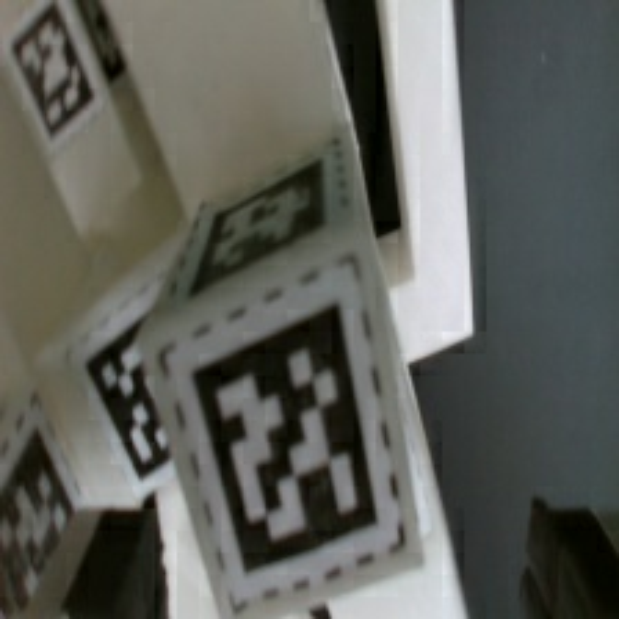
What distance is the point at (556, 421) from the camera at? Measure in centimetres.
Around 21.6 cm.
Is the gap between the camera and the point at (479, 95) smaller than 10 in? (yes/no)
Yes.
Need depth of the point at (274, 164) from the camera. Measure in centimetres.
Around 7.8 cm.
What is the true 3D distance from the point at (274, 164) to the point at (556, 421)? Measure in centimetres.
Around 19.2 cm.
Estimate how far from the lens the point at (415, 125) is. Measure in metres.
Around 0.149 m.
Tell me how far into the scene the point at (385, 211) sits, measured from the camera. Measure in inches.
Around 7.4 in.
